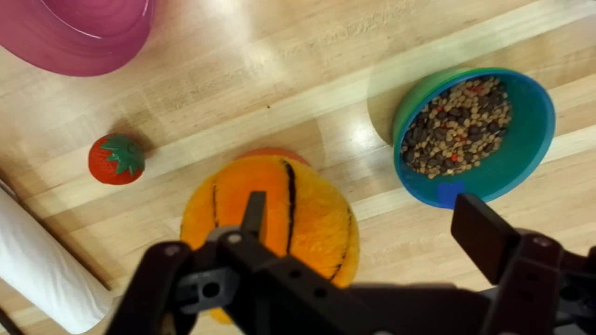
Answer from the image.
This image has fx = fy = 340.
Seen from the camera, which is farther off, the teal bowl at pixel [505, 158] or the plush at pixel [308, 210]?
the teal bowl

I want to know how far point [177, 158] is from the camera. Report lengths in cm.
32cm

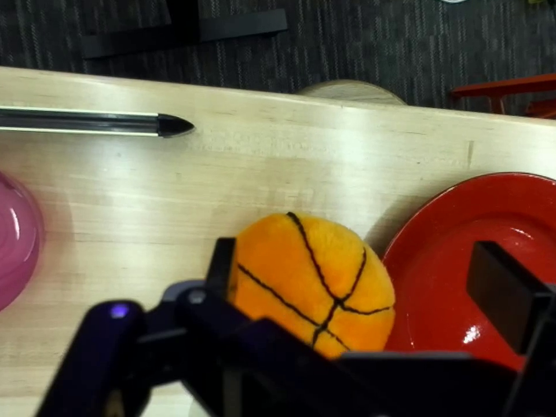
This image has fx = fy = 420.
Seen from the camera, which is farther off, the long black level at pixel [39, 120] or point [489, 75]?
point [489, 75]

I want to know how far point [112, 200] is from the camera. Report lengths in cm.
34cm

